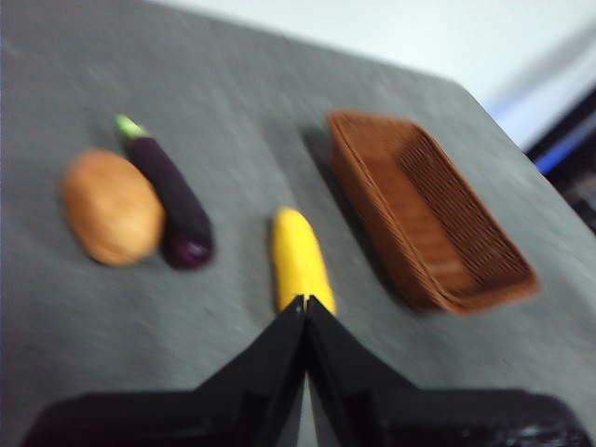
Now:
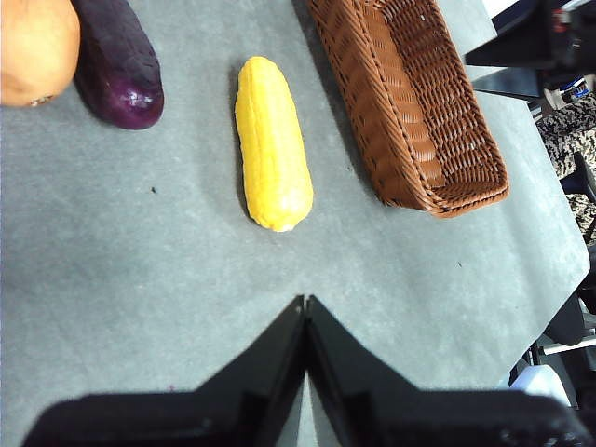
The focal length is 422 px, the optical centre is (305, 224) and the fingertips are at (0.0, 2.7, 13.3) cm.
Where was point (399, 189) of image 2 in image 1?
[418, 295]
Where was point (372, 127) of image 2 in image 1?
[390, 249]
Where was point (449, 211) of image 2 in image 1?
[467, 307]
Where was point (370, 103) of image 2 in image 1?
[383, 231]
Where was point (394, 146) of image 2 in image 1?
[406, 260]
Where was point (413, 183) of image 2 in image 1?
[426, 287]
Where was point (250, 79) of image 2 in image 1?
[280, 226]
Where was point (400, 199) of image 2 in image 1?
[423, 303]
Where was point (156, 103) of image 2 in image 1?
[210, 249]
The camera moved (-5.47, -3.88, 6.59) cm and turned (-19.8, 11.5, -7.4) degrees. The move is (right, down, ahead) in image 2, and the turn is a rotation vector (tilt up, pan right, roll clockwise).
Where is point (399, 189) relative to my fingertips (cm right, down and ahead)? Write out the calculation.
Same point in image 1: (418, 295)
Lens distortion: small
With the camera's turn undone = (418, 295) rotated by (19.8, -11.5, 7.4) degrees = (330, 156)
Disparity in x = 330 - 399 = -69 px
Pixels from centre = 330 - 305 = 25 px
Depth = (focal length * move right - pixels from centre * move ahead) / disparity = (422 * (-5.47) - 25 * 6.59) / (-69) = (-2308.34 - 164.75) / (-69) = -2473.09 / (-69) = 35.8 cm
Right of the camera = (x - centre x) * depth / focal length = (399 - 305) * 35.8 / 422 = 8.0 cm
Down from the camera = (y - centre y) * depth / focal length = (189 - 224) * 35.8 / 422 = -3.0 cm
From the fingertips = (right, down, depth) - fingertips = (8.0, -3.0, 35.8) - (0.0, 2.7, 13.3) = (8.0, -5.7, 22.5) cm
Between the fingers? no
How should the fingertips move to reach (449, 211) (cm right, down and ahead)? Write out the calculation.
Same point in image 1: (467, 307)
Lens distortion: small
With the camera's turn undone = (467, 307) rotated by (19.8, -11.5, 7.4) degrees = (372, 173)
Disparity in x = 372 - 449 = -77 px
Pixels from centre = 372 - 305 = 67 px
Depth = (focal length * move right - pixels from centre * move ahead) / disparity = (422 * (-5.47) - 67 * 6.59) / (-77) = (-2308.34 - 441.53) / (-77) = -2749.87 / (-77) = 35.7 cm
Right of the camera = (x - centre x) * depth / focal length = (449 - 305) * 35.7 / 422 = 12.2 cm
Down from the camera = (y - centre y) * depth / focal length = (211 - 224) * 35.7 / 422 = -1.1 cm
From the fingertips = (right, down, depth) - fingertips = (12.2, -1.1, 35.7) - (0.0, 2.7, 13.3) = (12.2, -3.8, 22.4) cm
Between the fingers? no
